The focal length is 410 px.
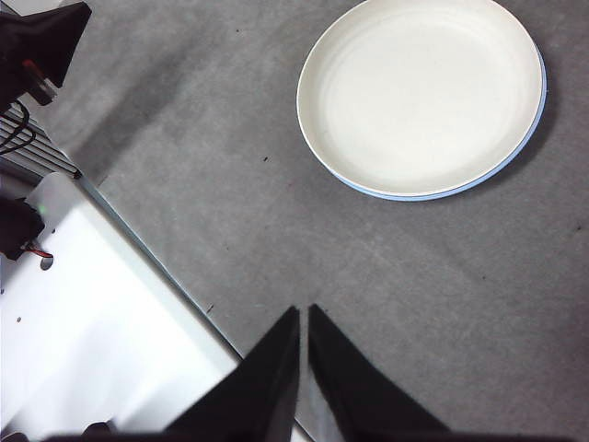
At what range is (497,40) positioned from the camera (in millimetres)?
356

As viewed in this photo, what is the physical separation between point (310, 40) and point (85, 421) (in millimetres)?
445

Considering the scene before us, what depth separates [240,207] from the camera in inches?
16.29

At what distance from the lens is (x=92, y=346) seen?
0.419 meters

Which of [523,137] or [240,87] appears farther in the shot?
[240,87]

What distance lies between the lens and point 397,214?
0.358 metres

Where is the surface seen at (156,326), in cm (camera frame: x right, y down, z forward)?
(-14.0, 10.3, 40.1)

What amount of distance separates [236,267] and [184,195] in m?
0.107

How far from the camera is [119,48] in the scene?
0.557 metres

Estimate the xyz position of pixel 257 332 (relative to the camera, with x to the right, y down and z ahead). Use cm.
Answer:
(-3.9, 10.0, 36.6)

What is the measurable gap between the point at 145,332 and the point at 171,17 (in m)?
0.396

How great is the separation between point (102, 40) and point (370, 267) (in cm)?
49.4

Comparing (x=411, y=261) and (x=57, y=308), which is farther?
(x=57, y=308)

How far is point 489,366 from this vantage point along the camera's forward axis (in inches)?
11.74

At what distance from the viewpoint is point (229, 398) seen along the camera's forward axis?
0.075m

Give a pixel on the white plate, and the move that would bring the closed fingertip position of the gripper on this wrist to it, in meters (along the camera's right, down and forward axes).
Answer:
(421, 92), offset (0.108, -0.145, 0.255)

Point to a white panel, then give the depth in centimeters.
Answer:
(101,341), 41.7 centimeters

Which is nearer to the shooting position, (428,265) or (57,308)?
(428,265)

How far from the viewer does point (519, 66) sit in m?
0.341

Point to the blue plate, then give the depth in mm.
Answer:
(540,87), 323 mm
